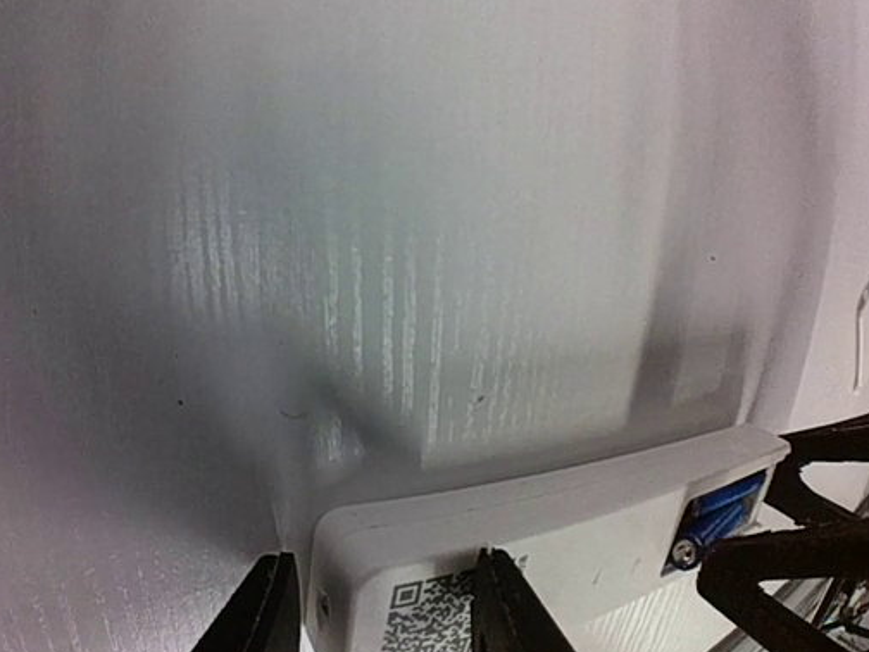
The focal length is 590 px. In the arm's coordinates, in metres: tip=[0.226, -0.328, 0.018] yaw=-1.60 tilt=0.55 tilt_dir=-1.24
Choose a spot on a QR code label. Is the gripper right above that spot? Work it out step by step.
QR code label: pixel (426, 635)
Where the gripper would land: (380, 583)
Offset right in the image ~ 0.005 m
Offset up in the image ~ -0.012 m
Image right, in the arm's axes = (cos(yaw), sin(yaw)) = (cos(-1.60), sin(-1.60)) = (-0.029, -1.000)
Image up, in the arm's axes = (-sin(yaw), cos(yaw)) = (1.000, -0.029)
Move = offset right * image right + offset up * image up = 0.005 * (-0.029, -1.000) + (-0.012) * (1.000, -0.029) = (-0.012, -0.005) m
New position = tip + move = (0.226, -0.328) + (-0.012, -0.005) = (0.214, -0.333) m
Distance to move = sqrt((-0.012)**2 + (-0.005)**2) = 0.013 m
Lined up (within 0.02 m)? 0.013 < 0.02, so yes
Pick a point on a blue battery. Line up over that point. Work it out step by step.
Blue battery: pixel (718, 523)
Where the gripper would land: (380, 583)
Offset right in the image ~ 0.098 m
Offset up in the image ~ -0.024 m, after correcting for the viewing angle (in raw pixels, the point is above the landing spot)
Image right, in the arm's axes = (cos(yaw), sin(yaw)) = (cos(-1.60), sin(-1.60)) = (-0.029, -1.000)
Image up, in the arm's axes = (-sin(yaw), cos(yaw)) = (1.000, -0.029)
Move = offset right * image right + offset up * image up = 0.098 * (-0.029, -1.000) + (-0.024) * (1.000, -0.029) = (-0.027, -0.097) m
New position = tip + move = (0.226, -0.328) + (-0.027, -0.097) = (0.199, -0.425) m
Distance to move = sqrt((-0.027)**2 + (-0.097)**2) = 0.101 m
Already lined up (within 0.02 m)? 0.101 >= 0.02, so no
